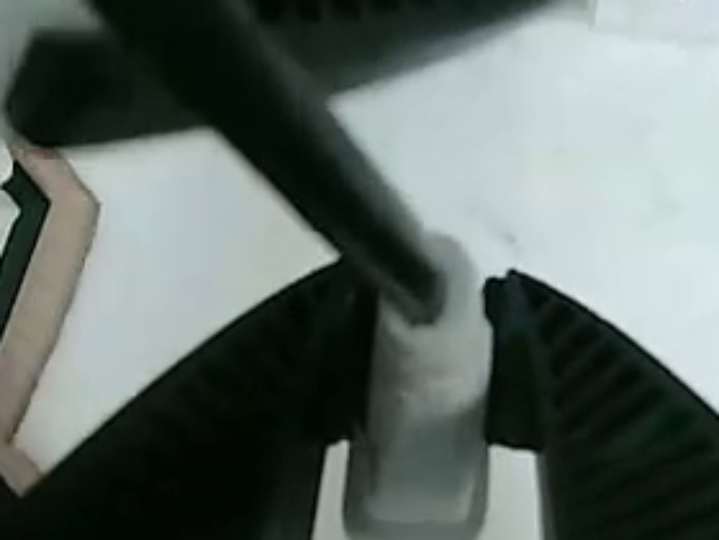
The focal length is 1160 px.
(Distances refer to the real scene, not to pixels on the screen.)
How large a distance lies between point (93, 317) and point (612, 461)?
20.5cm

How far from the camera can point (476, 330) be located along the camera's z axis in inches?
4.73

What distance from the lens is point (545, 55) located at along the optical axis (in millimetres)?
269

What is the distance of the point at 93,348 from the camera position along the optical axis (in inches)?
11.39

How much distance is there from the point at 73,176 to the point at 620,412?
0.198m

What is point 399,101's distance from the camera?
274mm

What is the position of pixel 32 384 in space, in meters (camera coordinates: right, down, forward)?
(-0.077, 0.026, 0.290)

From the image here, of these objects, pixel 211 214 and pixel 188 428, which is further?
pixel 211 214

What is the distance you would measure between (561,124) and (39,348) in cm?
13.3

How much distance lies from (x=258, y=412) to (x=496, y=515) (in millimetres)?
184

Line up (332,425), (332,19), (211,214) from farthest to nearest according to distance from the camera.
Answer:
1. (211,214)
2. (332,425)
3. (332,19)

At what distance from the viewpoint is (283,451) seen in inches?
4.13

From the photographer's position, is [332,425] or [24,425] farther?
[24,425]

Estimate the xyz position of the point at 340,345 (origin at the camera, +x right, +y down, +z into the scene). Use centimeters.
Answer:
(-0.2, 0.8, 12.1)

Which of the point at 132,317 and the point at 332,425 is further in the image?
the point at 132,317

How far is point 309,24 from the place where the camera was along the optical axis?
0.320 feet

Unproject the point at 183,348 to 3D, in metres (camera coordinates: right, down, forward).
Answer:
(-0.042, 0.018, 0.288)

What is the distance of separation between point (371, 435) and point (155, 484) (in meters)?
0.030

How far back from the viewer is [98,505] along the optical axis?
9.8cm

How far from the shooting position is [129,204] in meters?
0.284

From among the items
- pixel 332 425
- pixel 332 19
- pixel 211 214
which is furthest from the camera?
pixel 211 214

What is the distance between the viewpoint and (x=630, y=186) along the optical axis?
27.0cm
